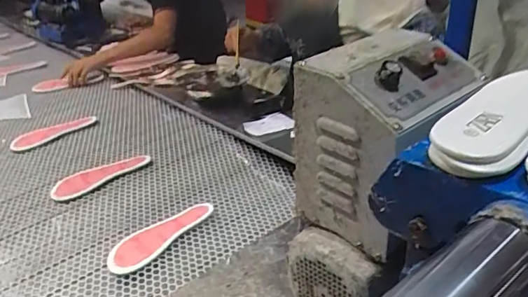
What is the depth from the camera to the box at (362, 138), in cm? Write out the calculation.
Opposite edges: (421, 32), (314, 224)
Physical size parallel to the image plane ~ 26.4 cm
Apparent size = sqrt((421 - 314)**2 + (224 - 32)**2) = 220 px
Focal length ~ 460 px
Depth = focal length * physical size / apparent size = 460 * 26.4 / 220 = 55.2 cm
